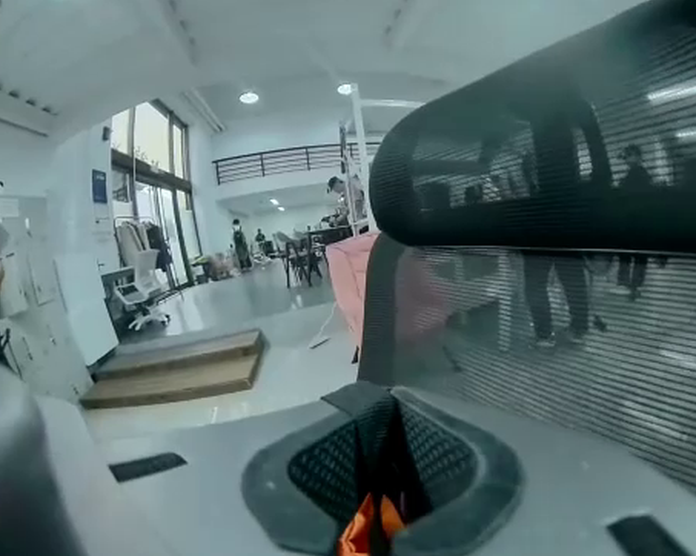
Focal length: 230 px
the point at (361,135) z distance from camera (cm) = 144.9
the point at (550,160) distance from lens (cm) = 11.5
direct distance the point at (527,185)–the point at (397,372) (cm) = 27.2
